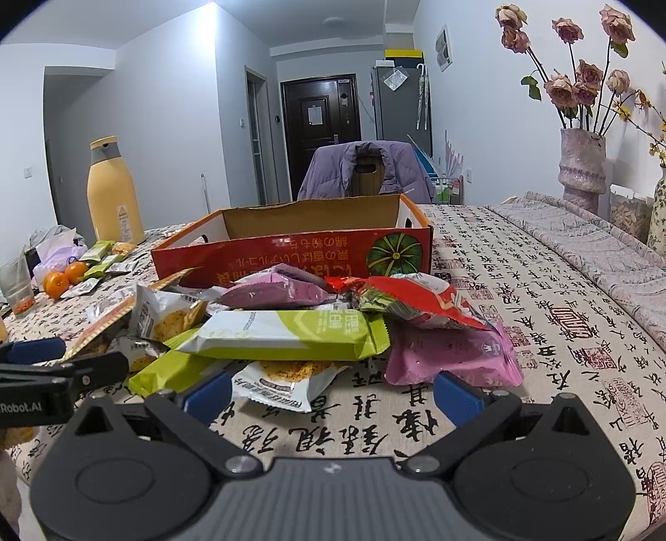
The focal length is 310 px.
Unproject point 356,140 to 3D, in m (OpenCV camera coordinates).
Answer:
(0.340, -2.455, 4.292)

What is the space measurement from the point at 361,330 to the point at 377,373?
0.137 ft

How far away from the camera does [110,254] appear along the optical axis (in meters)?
0.579

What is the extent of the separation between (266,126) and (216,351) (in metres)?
4.280

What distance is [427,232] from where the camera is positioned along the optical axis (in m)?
0.300

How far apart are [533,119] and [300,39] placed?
13.429ft

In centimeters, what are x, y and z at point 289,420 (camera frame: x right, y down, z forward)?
(-2.8, 7.6, 18.5)

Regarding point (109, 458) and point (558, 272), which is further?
point (558, 272)

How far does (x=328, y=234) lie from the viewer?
30.6cm

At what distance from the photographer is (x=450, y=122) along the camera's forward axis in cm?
196.1

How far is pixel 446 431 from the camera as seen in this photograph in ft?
0.536

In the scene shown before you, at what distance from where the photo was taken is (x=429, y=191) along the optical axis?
4.060 feet

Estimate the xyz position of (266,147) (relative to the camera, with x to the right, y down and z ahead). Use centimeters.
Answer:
(-90.9, -204.9, 371.7)

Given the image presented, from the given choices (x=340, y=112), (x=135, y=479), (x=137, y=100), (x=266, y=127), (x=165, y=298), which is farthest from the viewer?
(x=340, y=112)

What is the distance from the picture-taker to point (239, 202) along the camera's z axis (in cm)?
298.4

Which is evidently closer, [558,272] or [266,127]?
[558,272]

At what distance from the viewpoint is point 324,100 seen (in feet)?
13.169

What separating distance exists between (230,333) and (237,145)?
10.509 ft

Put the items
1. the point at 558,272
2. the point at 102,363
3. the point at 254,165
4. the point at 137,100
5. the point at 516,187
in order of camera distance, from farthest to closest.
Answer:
the point at 254,165
the point at 137,100
the point at 516,187
the point at 558,272
the point at 102,363

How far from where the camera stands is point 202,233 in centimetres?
45.5

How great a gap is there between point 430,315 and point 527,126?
1231 mm

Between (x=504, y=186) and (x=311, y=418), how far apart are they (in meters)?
1.492
